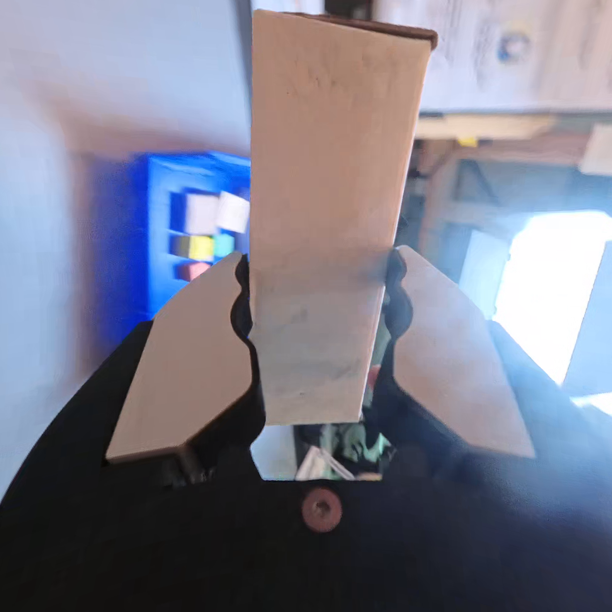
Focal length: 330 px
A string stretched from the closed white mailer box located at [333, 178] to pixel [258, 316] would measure 0.057m.
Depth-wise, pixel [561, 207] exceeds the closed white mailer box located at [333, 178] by 3.072m.
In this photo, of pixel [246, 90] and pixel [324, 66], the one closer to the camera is pixel [324, 66].
